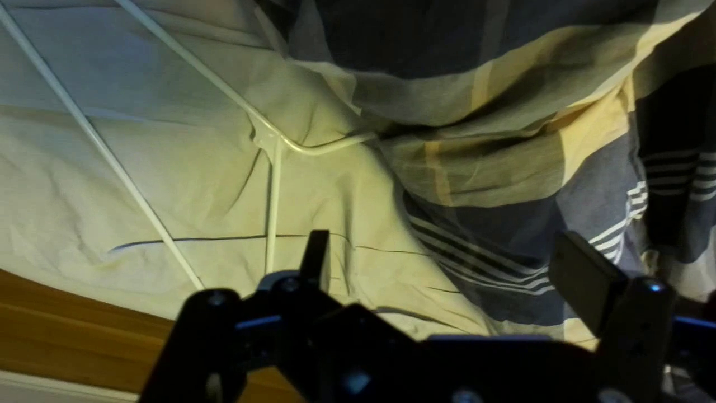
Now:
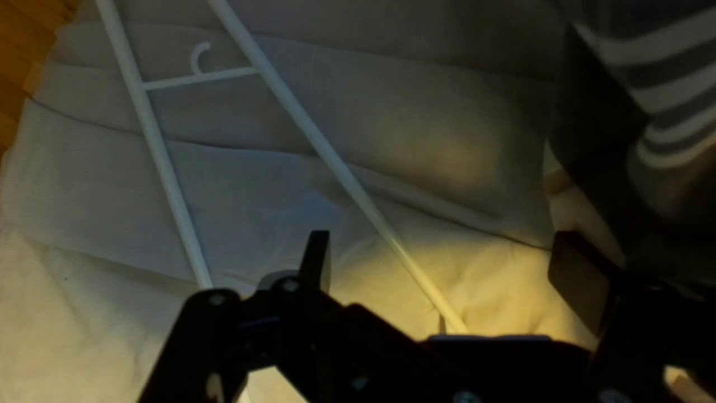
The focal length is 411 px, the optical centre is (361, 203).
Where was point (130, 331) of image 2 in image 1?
[37, 158]
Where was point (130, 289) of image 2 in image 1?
[24, 127]
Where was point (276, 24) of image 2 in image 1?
out of view
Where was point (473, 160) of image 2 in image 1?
out of view
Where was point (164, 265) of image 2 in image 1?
[41, 104]
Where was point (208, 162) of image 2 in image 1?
[43, 21]
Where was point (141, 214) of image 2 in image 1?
[10, 68]
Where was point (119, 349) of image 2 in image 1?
[34, 173]
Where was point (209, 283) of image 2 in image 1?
[79, 113]
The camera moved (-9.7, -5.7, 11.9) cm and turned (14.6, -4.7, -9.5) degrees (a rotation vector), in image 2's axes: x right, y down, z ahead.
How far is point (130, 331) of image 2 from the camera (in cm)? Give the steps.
In image 1: (37, 158)
Lens distortion: small
Corrected for the turn = (37, 158) rotated by (-14.6, 4.7, 9.5) degrees = (94, 215)
Shift in y = 215 - 331 = -116 px
Pixels from centre = 215 - 203 = 12 px
Depth = (focal length * move down - pixels from centre * move ahead) / shift = (411 * (-5.7) - 12 * 11.9) / (-116) = (-2342.7 - 142.8) / (-116) = -2485.5 / (-116) = 21.4 cm
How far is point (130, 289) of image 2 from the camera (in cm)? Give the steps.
In image 1: (24, 127)
Lens distortion: small
Corrected for the turn = (24, 127) rotated by (-14.6, 4.7, 9.5) degrees = (92, 186)
Shift in y = 186 - 289 = -103 px
Pixels from centre = 186 - 203 = -17 px
Depth = (focal length * move down - pixels from centre * move ahead) / shift = (411 * (-5.7) - (-17) * 11.9) / (-103) = (-2342.7 - (-202.3)) / (-103) = -2140.4 / (-103) = 20.8 cm
